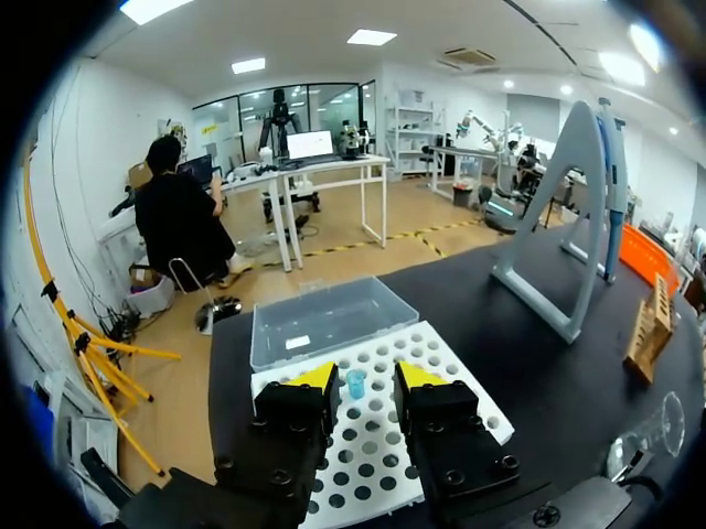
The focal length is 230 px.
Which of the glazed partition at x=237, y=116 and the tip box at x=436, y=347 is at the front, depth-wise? tip box
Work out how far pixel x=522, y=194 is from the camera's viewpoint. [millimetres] 2356
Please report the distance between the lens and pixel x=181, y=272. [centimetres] 90
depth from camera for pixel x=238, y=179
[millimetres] 1255
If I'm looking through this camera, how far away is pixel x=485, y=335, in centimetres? 23
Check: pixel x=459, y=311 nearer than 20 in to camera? yes
